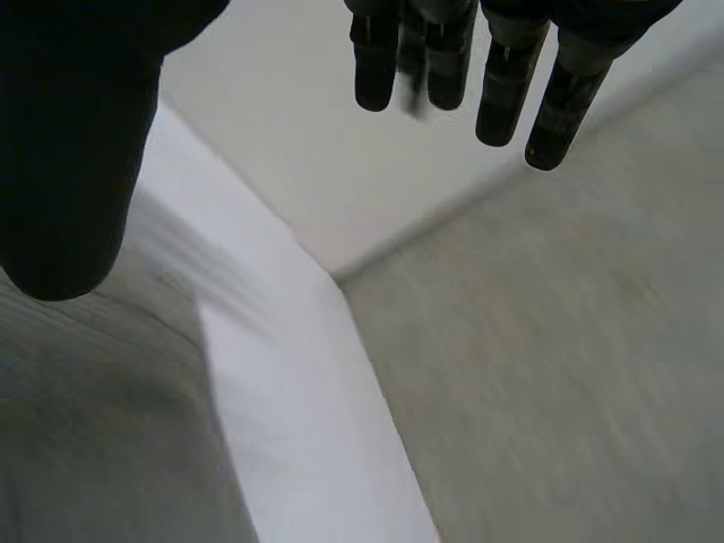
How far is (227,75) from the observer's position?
54.0 cm

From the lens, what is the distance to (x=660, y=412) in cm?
54.2

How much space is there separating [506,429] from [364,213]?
16.01 inches

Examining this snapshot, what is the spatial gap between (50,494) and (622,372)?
626 millimetres

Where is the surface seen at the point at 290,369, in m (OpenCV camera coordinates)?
(-0.067, 0.099, 0.437)

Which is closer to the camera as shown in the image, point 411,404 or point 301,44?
point 301,44

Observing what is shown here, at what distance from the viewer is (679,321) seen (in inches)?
23.01

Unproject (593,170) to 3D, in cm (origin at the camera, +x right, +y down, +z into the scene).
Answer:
(40.9, -17.0, 77.0)

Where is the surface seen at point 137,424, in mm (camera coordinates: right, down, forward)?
(-116, 82, 233)

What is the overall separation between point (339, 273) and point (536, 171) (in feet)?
1.36

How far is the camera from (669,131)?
741mm

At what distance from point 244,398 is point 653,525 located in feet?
1.57

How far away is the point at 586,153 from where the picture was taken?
0.80 metres

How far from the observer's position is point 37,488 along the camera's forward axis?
0.17 m

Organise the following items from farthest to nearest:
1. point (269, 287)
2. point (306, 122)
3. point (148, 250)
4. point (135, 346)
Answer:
point (306, 122), point (269, 287), point (148, 250), point (135, 346)

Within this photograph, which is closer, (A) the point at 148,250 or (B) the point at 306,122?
(A) the point at 148,250

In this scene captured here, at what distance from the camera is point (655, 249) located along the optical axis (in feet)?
2.13

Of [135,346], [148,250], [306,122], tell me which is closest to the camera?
[135,346]

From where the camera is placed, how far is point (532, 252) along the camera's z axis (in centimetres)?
74.0

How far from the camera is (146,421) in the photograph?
9.41 inches

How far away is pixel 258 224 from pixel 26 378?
421 millimetres

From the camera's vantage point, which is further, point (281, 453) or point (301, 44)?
point (301, 44)

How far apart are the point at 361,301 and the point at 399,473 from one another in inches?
13.63
